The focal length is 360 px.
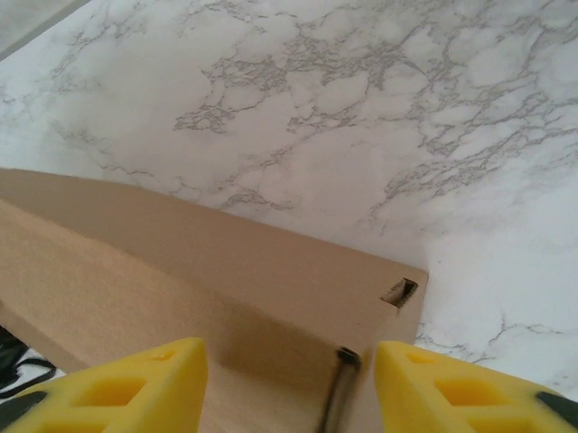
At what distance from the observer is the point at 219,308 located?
110 millimetres

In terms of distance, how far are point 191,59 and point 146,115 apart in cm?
7.1

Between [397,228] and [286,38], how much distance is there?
0.545 feet

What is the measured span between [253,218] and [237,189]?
2.8 cm

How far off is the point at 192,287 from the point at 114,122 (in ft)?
1.016

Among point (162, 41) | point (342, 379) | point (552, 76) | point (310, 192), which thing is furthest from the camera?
point (162, 41)

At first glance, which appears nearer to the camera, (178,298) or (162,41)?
(178,298)

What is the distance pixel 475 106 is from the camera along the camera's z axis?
21.1 cm

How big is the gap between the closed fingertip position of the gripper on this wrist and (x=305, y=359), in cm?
0.5

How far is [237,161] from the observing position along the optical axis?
0.290m

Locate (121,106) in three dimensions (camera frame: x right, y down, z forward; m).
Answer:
(-0.168, -0.114, 0.356)

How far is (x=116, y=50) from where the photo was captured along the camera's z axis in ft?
1.182

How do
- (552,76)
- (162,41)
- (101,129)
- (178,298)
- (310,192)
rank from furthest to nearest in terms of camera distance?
(101,129) > (162,41) > (310,192) > (552,76) > (178,298)

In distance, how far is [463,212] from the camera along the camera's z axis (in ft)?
0.703

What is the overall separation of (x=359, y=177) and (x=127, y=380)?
201 mm

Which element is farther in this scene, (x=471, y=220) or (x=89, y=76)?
(x=89, y=76)

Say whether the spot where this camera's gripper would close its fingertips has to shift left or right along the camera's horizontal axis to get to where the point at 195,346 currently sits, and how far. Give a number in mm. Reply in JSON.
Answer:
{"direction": "left", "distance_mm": 23}

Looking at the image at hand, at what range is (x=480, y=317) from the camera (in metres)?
0.210

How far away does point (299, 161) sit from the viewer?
0.265 metres

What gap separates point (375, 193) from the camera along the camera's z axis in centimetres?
23.9

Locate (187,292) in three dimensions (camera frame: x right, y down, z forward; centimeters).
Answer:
(-3.3, 2.4, 11.7)

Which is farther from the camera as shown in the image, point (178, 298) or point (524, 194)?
point (524, 194)

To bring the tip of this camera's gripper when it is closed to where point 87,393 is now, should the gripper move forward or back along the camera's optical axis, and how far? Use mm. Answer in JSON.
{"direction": "back", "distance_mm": 27}

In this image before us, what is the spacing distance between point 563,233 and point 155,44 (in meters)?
0.355

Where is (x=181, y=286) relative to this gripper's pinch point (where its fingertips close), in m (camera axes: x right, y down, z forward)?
(-0.037, -0.014, 0.026)

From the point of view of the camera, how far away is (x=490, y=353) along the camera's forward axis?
0.207m

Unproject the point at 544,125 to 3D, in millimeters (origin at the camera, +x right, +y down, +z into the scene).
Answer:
(142, -52, 196)
